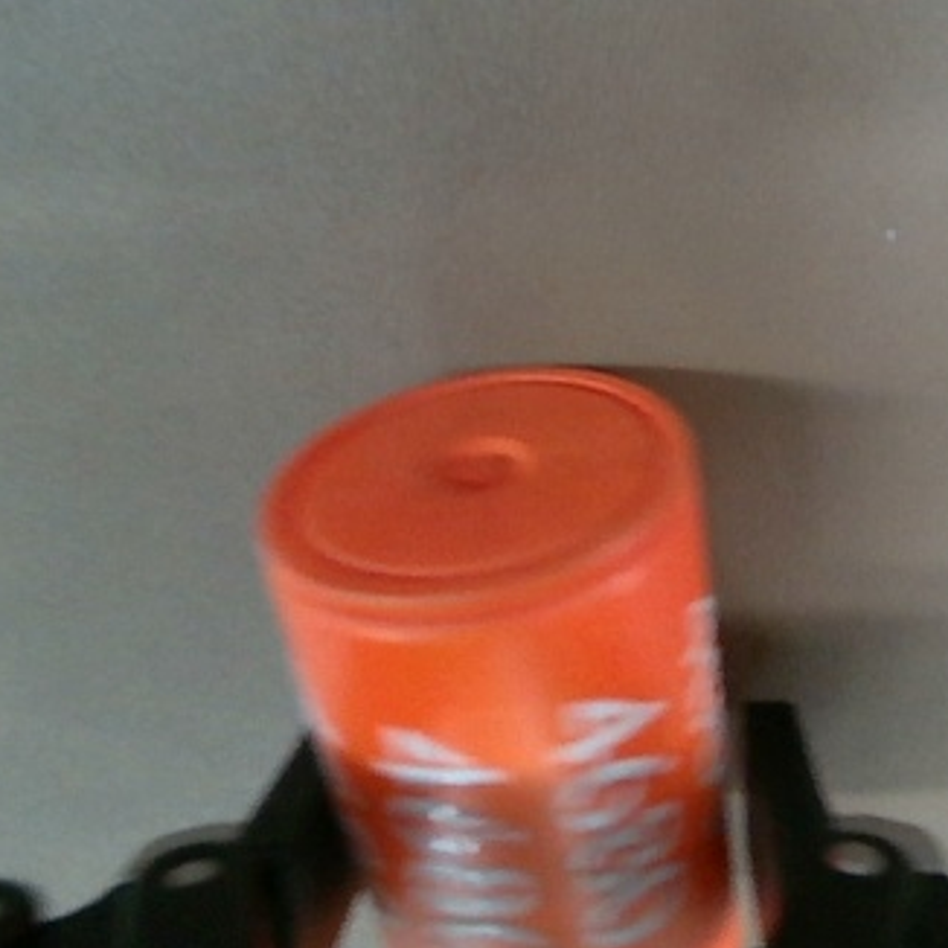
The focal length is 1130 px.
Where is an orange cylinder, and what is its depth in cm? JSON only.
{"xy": [487, 568], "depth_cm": 10.7}
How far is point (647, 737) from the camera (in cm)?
11.5
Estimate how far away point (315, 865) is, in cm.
12.9
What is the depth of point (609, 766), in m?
0.113
